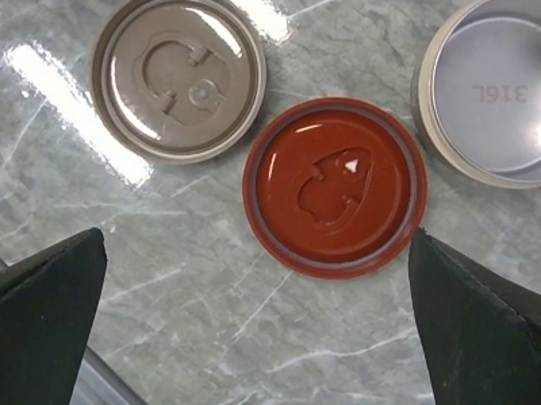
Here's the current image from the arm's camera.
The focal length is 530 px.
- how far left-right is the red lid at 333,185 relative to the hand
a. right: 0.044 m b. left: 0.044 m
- a.
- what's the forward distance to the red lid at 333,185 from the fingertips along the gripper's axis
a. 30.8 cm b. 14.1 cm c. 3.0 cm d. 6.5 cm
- b.
